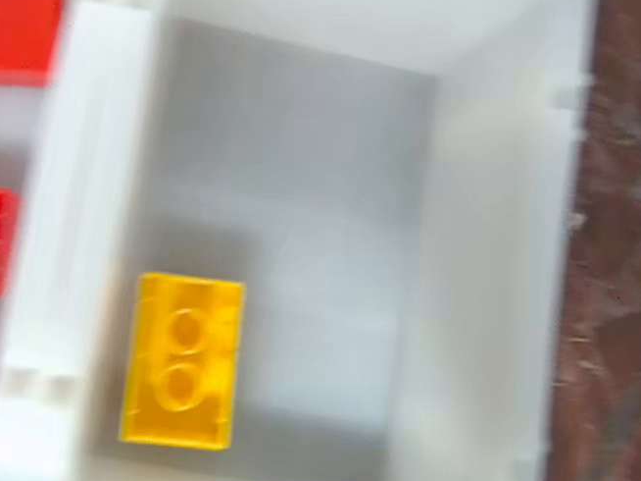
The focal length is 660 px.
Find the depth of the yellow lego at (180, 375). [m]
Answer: 0.208 m
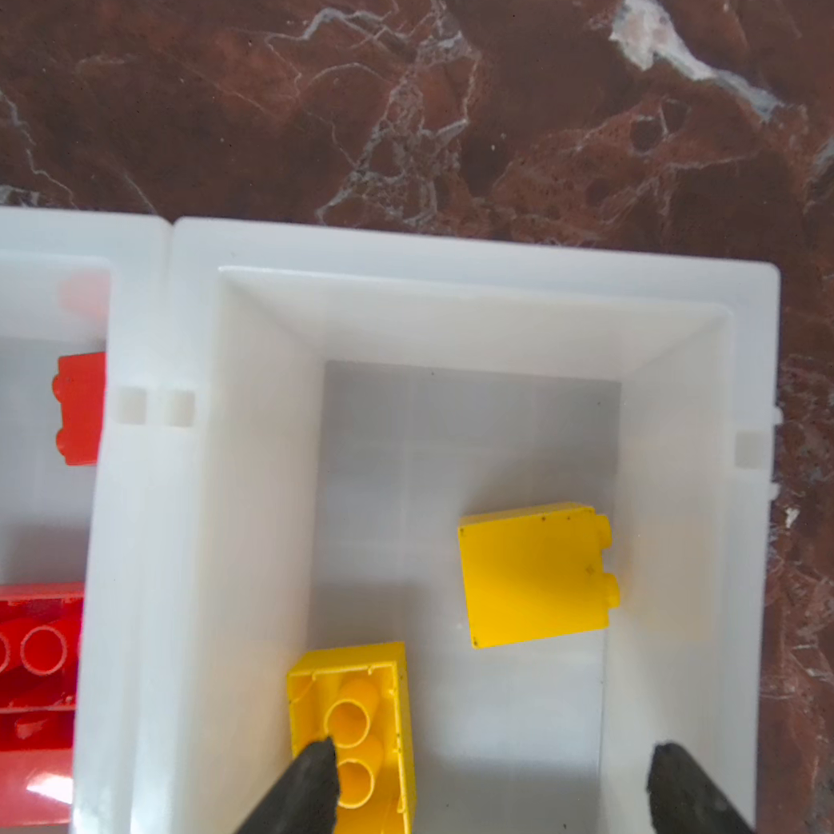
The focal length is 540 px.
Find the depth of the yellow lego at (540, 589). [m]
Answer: 0.150 m
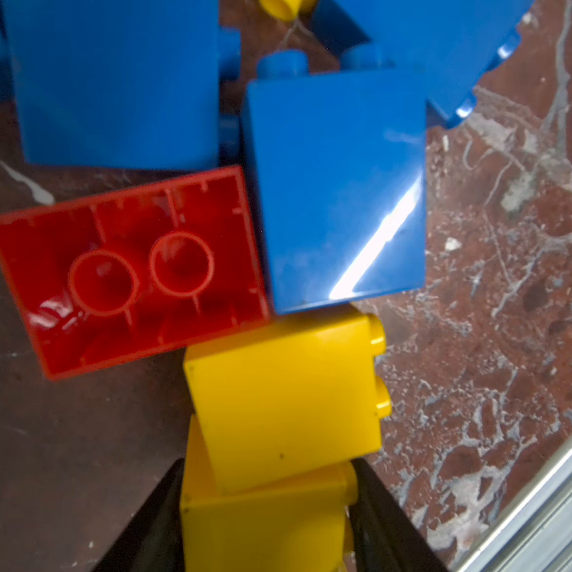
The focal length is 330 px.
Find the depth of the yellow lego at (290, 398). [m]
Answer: 0.070 m
